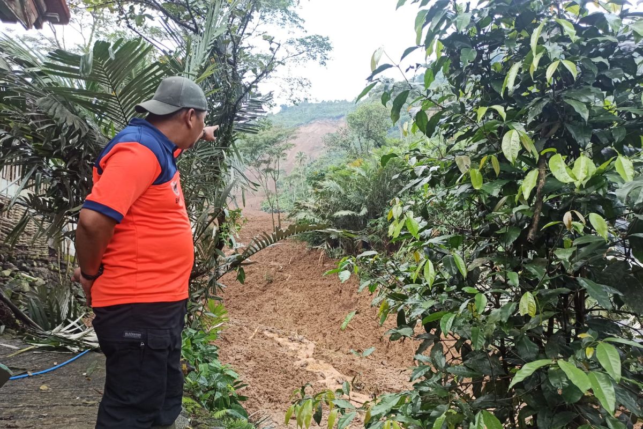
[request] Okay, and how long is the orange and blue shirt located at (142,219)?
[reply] That's around 0.64m.
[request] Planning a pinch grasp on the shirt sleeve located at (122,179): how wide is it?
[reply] roughly 0.18m
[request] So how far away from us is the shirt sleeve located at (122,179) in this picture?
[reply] I'd estimate 1.74m.
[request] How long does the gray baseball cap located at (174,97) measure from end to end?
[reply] I'd guess 0.26m.
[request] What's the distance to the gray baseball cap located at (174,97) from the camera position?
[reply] Approximately 1.94m.
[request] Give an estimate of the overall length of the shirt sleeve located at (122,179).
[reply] Around 0.27m, longest side.
